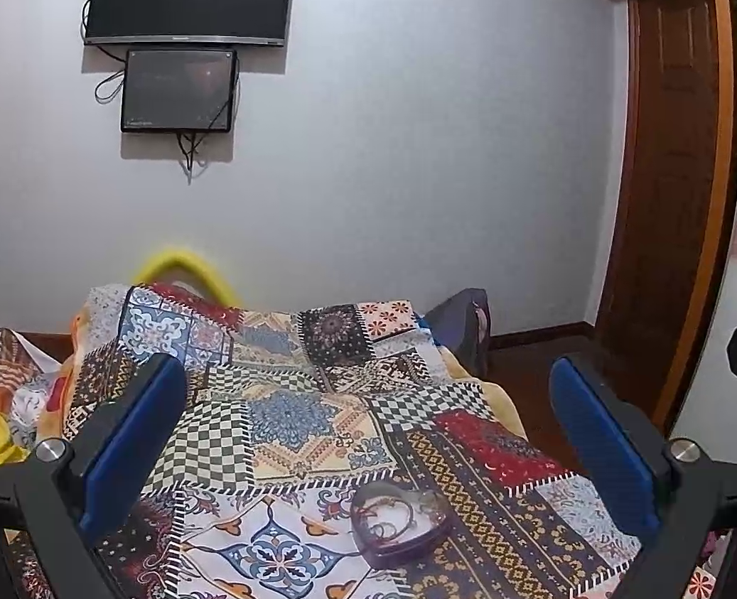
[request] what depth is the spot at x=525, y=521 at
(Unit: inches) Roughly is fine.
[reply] It's 16 inches away.
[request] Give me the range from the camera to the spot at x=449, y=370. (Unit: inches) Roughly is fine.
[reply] Looks like 36 inches.
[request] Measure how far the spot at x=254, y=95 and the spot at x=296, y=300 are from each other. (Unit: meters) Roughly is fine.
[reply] I get 0.79 meters.
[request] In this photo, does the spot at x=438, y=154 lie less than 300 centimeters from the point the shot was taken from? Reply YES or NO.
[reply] YES.
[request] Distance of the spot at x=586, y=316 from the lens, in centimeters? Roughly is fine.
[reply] 228 centimeters, roughly.
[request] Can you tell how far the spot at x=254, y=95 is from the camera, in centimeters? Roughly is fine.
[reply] I'd say 138 centimeters.
